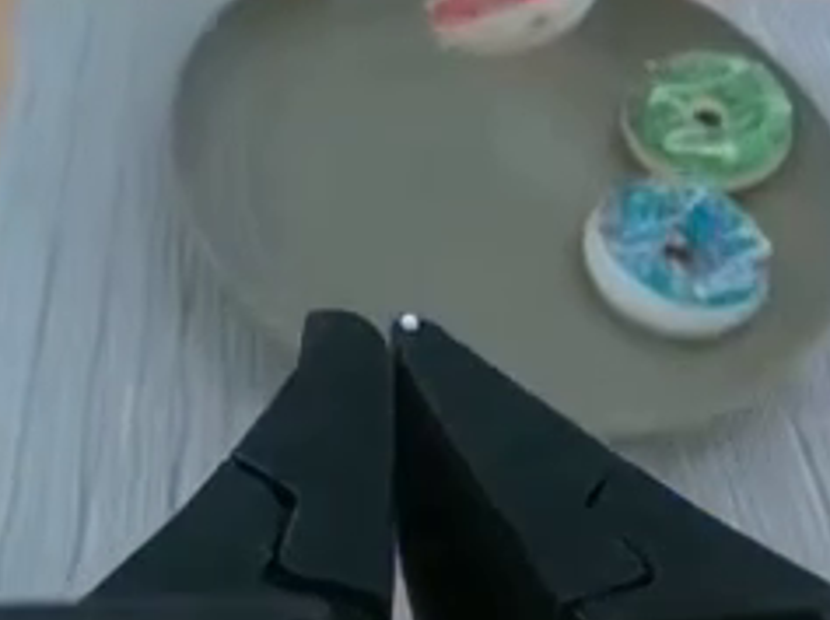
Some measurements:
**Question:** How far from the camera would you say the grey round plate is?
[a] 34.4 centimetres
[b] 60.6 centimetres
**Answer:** [a]

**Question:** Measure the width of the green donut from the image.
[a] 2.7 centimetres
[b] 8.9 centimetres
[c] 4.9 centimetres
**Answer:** [c]

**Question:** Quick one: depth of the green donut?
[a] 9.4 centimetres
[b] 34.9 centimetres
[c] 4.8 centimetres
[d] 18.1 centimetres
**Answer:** [b]

